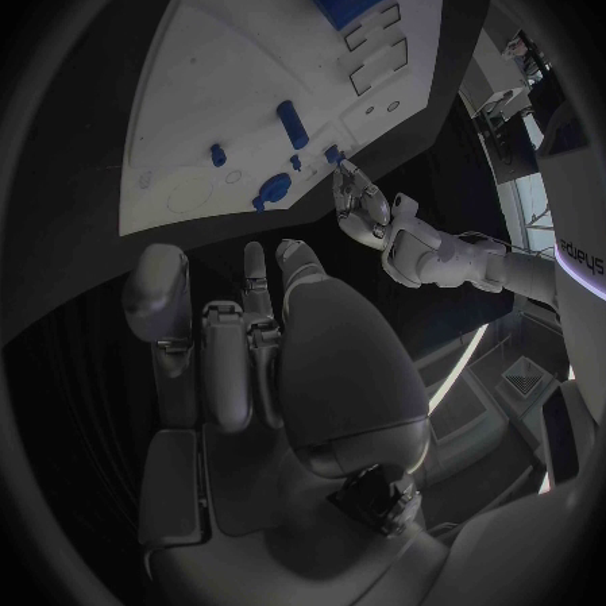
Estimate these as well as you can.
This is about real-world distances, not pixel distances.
Can you estimate how far point (205, 118) is from point (151, 213)?
Answer: 0.13 m
Check whether point (366, 135) lies at a greater depth than point (151, 213). Yes or no?
Answer: yes
Is the distance from the camera to point (182, 244) smaller than the distance from the camera to point (416, 149)? Yes or no?
Answer: yes
Point (182, 244) is how far from point (370, 161)?
Answer: 0.48 m
Which of the two, point (201, 111) or point (370, 161), is further from the camera?
Answer: point (370, 161)
So how far away from us is point (205, 118) in this picture?
Answer: 0.10 m
Kindly provide the distance between point (366, 135) and point (201, 111).
Answer: 0.30 m
